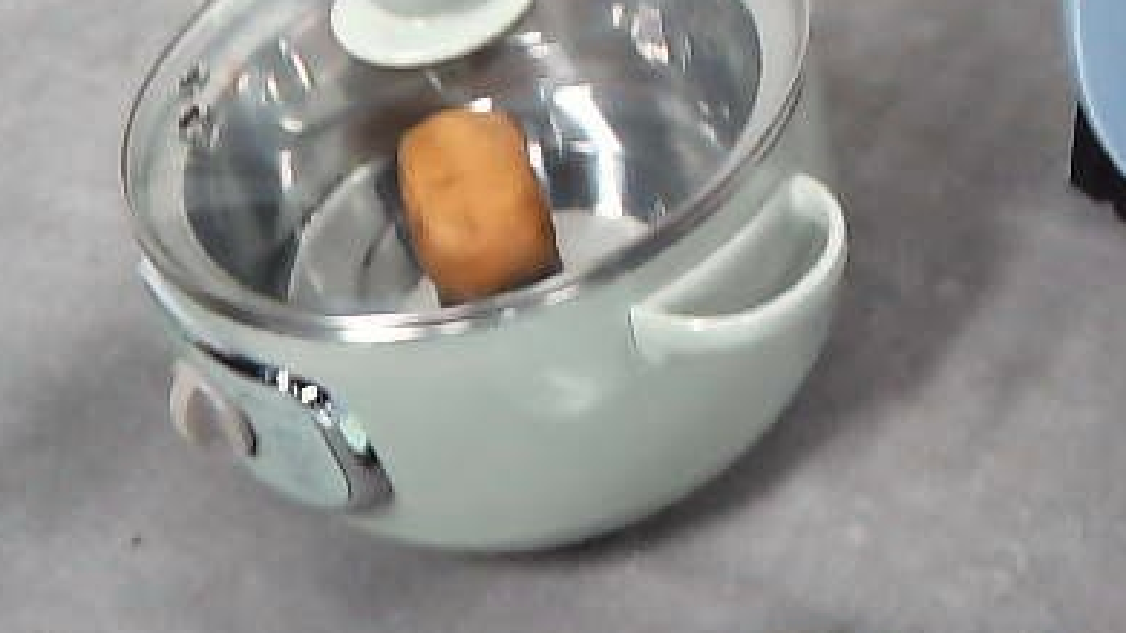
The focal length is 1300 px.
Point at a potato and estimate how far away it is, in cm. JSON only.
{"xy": [479, 202], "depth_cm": 46.0}
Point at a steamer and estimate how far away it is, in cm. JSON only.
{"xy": [508, 363], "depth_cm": 37.9}
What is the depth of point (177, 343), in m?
0.433
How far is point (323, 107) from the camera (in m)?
0.511
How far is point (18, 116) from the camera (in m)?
0.739
